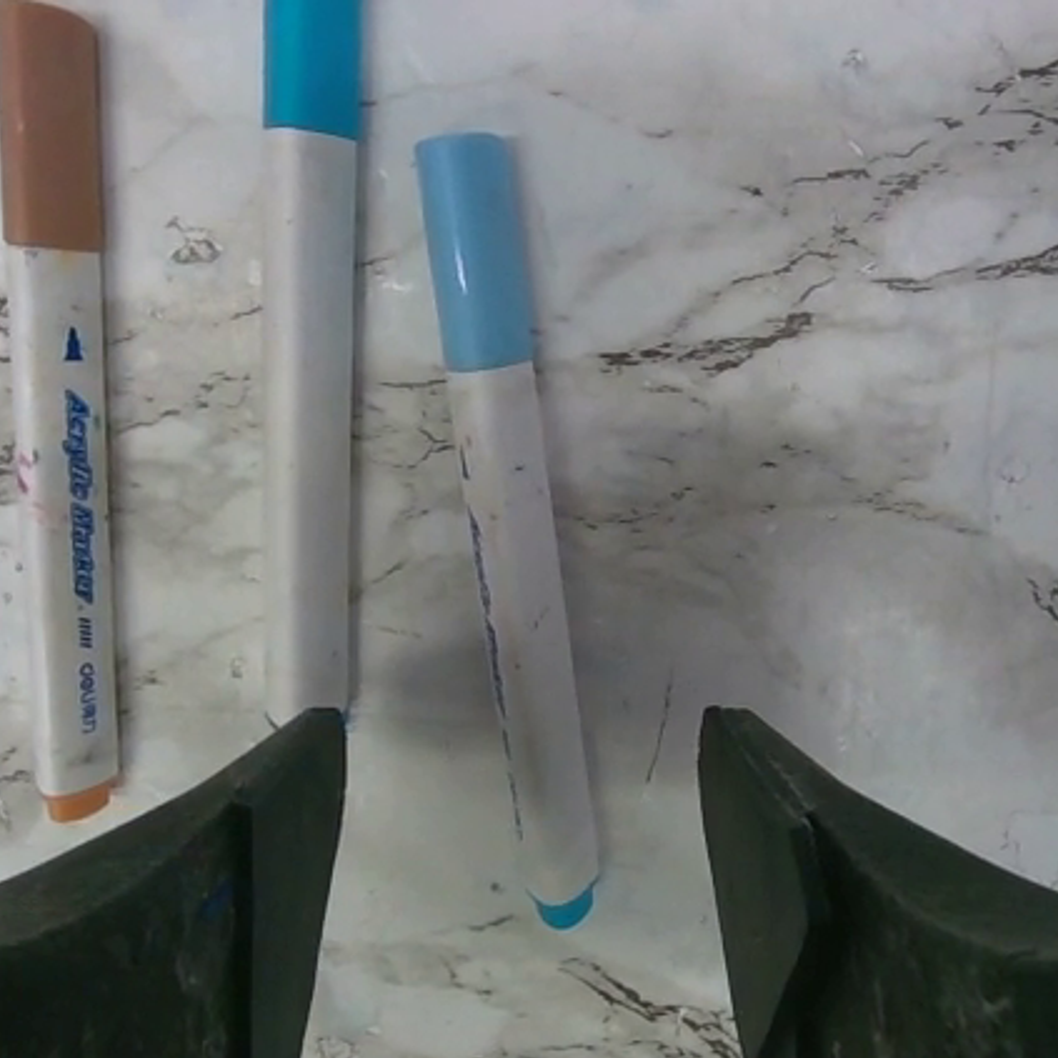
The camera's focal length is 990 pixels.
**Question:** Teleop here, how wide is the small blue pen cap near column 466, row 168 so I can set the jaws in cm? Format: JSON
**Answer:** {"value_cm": 1.3}

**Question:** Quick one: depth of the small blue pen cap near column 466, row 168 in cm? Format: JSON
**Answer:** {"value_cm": 13.2}

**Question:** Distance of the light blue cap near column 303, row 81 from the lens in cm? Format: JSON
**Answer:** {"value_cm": 12.7}

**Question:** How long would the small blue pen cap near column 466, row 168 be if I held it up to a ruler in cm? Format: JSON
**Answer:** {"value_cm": 3.1}

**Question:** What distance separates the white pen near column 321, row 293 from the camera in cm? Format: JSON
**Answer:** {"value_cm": 13.9}

